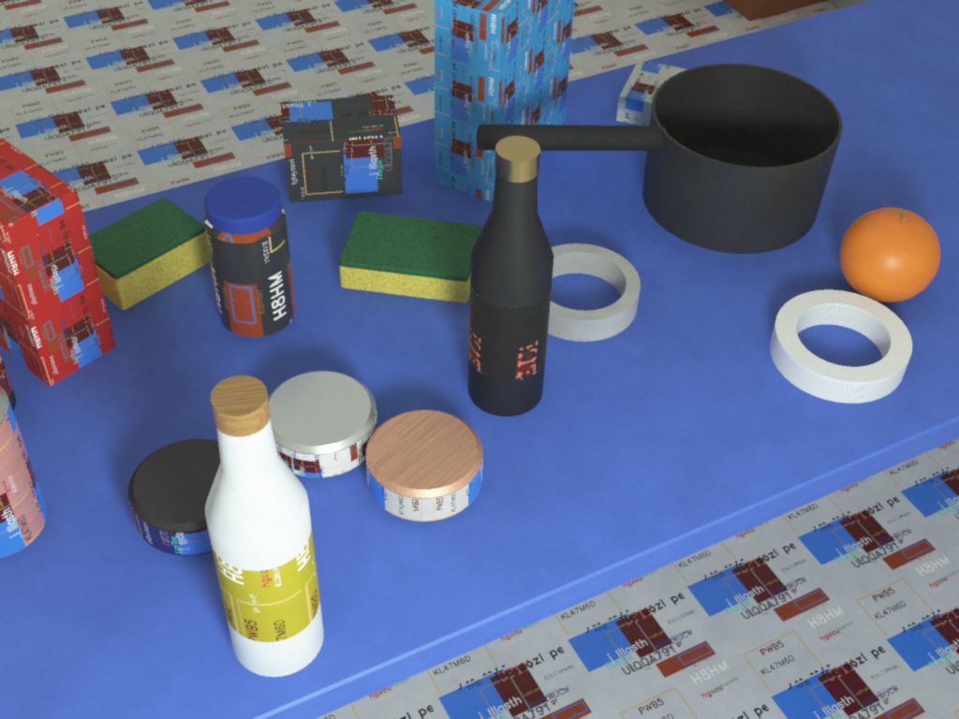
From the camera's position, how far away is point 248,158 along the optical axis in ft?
7.373

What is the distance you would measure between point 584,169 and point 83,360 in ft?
1.659

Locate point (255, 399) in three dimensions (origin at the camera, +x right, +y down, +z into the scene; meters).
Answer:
(-0.119, 0.021, 0.664)

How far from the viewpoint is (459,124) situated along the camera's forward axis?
1131mm

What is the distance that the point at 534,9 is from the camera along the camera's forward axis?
1094 millimetres

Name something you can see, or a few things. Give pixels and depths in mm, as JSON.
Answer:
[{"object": "sponge", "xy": [408, 256], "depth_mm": 1064}, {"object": "pot", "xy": [726, 131], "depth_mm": 1225}]

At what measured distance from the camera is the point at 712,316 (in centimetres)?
106.3

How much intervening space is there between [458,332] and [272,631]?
1.149 feet

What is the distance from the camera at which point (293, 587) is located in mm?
749

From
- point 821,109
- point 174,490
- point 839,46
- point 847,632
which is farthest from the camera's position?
point 847,632

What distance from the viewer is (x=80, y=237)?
3.064ft

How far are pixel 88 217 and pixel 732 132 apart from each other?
0.620 m

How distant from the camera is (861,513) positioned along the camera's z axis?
5.549ft

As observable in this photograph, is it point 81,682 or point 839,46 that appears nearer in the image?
point 81,682

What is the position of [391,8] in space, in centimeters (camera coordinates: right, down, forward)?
(-18.6, -74.5, 264.6)

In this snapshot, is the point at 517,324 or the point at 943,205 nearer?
the point at 517,324

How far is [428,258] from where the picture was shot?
1062 mm

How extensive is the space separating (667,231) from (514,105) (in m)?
0.181
